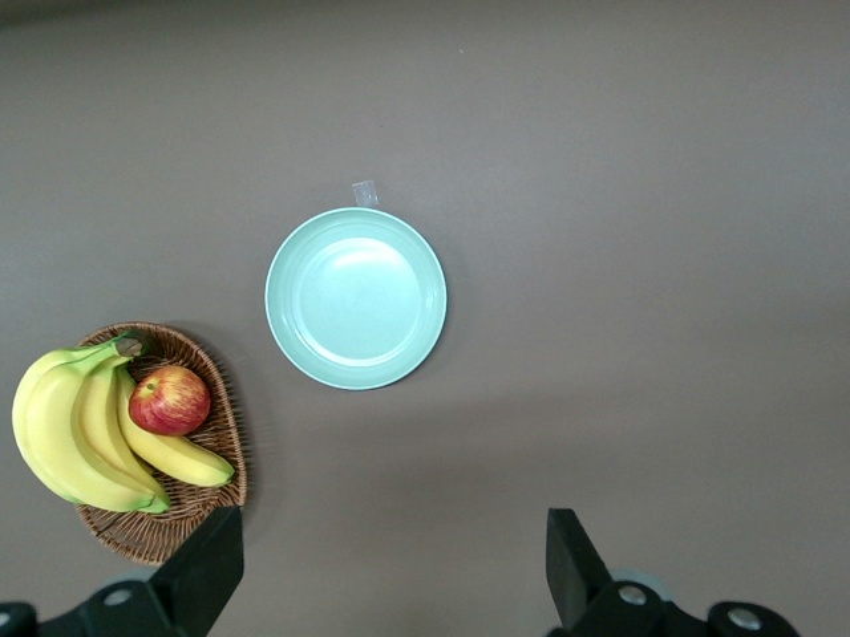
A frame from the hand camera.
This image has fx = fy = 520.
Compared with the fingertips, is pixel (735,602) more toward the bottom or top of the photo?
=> bottom
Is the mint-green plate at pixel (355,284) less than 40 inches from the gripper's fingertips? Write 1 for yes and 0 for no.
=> 1
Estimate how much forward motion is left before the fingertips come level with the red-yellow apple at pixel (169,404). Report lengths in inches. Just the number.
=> 14.0
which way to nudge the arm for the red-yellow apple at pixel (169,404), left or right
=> left
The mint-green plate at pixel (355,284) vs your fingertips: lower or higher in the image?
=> higher
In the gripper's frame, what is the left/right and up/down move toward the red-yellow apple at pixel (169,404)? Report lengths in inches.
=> 10.1 left; 2.0 down
